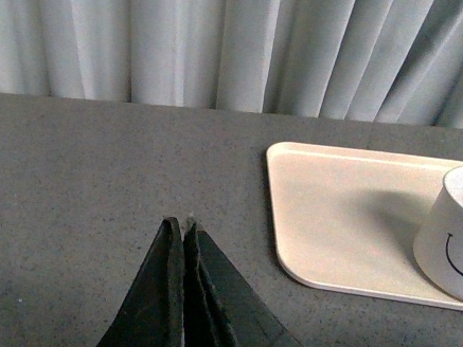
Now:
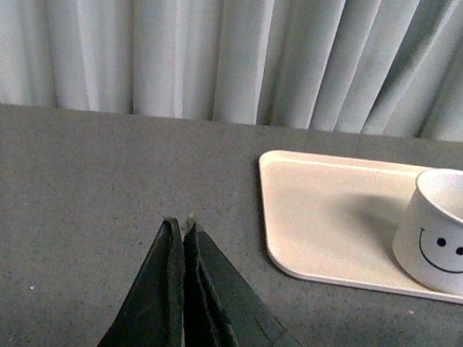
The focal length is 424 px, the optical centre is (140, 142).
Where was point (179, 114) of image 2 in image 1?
[180, 102]
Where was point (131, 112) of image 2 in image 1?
[129, 100]
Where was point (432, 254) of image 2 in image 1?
[461, 262]
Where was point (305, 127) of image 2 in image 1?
[315, 115]
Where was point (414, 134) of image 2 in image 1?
[431, 122]
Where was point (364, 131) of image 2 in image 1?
[378, 119]
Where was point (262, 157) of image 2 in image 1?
[269, 149]
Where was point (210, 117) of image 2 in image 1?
[213, 106]
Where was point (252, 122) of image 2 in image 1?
[258, 110]
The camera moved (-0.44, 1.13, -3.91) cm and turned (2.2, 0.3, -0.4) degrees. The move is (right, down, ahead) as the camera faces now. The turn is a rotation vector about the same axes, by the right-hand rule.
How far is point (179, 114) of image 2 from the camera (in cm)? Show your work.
Same point in image 1: (180, 102)
Lens distortion: small
Corrected for the turn = (180, 102) rotated by (-2.2, -0.3, 0.4) degrees = (178, 119)
Parallax in y = 119 − 114 = 5 px, too small to triangulate
Depth by eye ≈ 71.4 cm
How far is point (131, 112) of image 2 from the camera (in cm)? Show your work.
Same point in image 1: (129, 100)
Lens distortion: small
Corrected for the turn = (129, 100) rotated by (-2.2, -0.3, 0.4) degrees = (127, 116)
Parallax in x = 127 − 131 = -4 px, too small to triangulate
Depth by eye ≈ 74.1 cm
